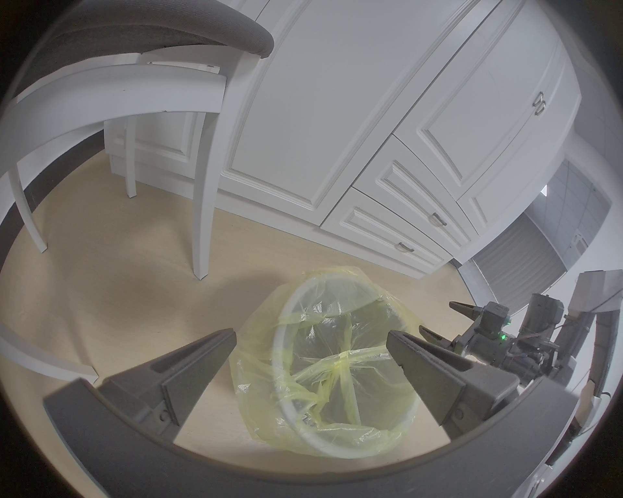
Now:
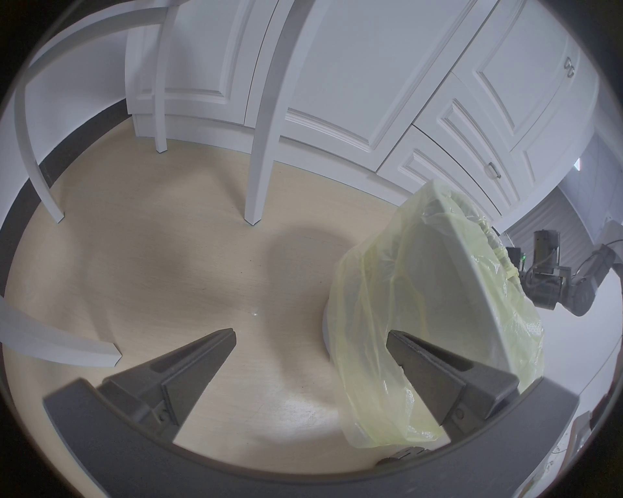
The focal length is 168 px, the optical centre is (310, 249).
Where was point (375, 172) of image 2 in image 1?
[319, 226]
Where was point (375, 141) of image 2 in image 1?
[317, 201]
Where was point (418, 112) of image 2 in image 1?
[357, 175]
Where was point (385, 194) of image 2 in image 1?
[331, 243]
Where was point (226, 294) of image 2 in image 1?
[175, 338]
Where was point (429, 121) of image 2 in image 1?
[368, 183]
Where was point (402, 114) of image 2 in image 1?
[342, 178]
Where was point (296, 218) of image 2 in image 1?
[239, 272]
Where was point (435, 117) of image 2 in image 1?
[374, 179]
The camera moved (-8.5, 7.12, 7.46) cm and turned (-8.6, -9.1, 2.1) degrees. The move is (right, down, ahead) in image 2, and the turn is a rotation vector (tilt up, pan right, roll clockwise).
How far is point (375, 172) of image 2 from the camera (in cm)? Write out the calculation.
Same point in image 1: (319, 226)
Lens distortion: too large to triangulate
Estimated depth ≈ 47.8 cm
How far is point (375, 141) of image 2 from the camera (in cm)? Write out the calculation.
Same point in image 1: (317, 201)
Lens distortion: too large to triangulate
Estimated depth ≈ 39.3 cm
